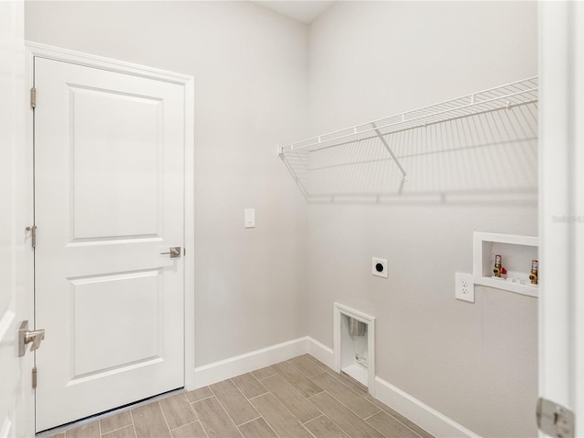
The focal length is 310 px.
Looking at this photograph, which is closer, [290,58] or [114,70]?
[114,70]

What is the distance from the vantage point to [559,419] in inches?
19.7

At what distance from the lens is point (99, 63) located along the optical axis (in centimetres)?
180

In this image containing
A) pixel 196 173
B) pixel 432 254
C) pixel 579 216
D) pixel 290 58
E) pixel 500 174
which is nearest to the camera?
pixel 579 216

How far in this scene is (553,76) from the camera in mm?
504

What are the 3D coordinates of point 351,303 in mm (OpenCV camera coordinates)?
(432, 616, 2260)

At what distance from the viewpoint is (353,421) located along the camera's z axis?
6.04 ft

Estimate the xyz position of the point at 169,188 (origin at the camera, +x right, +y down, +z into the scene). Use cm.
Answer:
(-81, -20, 204)

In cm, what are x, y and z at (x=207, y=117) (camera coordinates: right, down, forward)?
(-59, -71, 218)

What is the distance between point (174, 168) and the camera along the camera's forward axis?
2055mm

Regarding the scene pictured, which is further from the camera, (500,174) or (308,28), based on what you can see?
(308,28)

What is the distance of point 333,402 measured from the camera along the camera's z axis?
6.60 feet

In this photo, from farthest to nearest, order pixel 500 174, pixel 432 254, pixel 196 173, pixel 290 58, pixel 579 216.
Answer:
pixel 290 58 > pixel 196 173 > pixel 432 254 > pixel 500 174 > pixel 579 216

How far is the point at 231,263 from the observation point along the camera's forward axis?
7.57ft

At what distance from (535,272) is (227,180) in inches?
73.3

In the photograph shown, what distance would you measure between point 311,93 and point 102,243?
1942 millimetres

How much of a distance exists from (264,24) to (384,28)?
962mm

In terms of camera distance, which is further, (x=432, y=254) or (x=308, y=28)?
(x=308, y=28)

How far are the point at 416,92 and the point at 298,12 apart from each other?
133 centimetres

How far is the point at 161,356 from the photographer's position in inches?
81.0

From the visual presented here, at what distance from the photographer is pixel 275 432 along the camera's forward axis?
5.78 feet

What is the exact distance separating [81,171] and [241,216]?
3.38 ft

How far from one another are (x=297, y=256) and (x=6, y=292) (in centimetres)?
209
